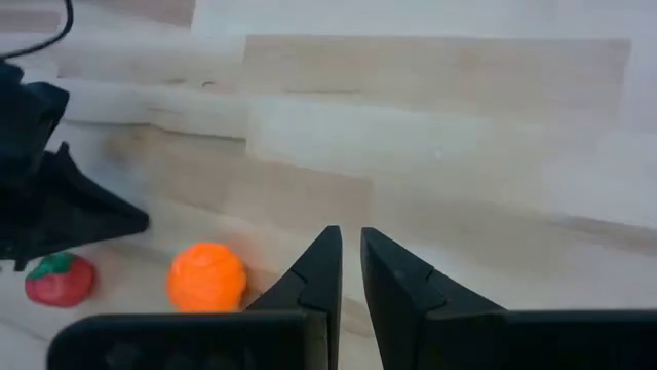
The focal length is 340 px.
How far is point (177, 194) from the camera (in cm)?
26.1
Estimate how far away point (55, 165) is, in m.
0.227
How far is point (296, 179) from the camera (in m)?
0.223
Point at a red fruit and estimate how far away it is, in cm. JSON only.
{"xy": [60, 282], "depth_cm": 26.5}
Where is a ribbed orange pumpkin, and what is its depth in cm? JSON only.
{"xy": [208, 273], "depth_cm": 21.3}
